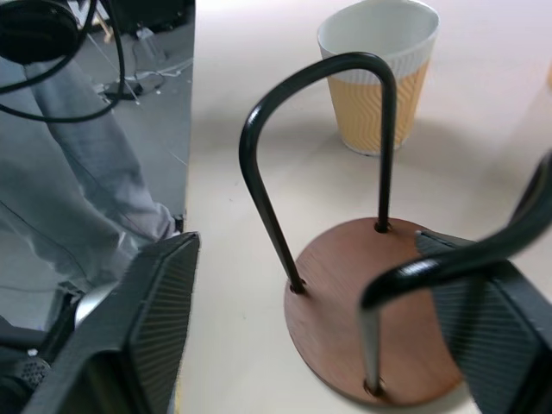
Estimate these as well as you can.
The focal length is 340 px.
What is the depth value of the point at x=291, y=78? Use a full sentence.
In camera coordinates, the point at x=291, y=78 has a depth of 103mm.
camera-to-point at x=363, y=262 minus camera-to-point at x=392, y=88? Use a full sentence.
Subtracting the depth of the point at x=392, y=88 from that of the point at x=363, y=262 gives 78mm.
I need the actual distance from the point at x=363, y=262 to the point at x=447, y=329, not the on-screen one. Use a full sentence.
The vector from the point at x=363, y=262 to the point at x=447, y=329 has a length of 117mm.
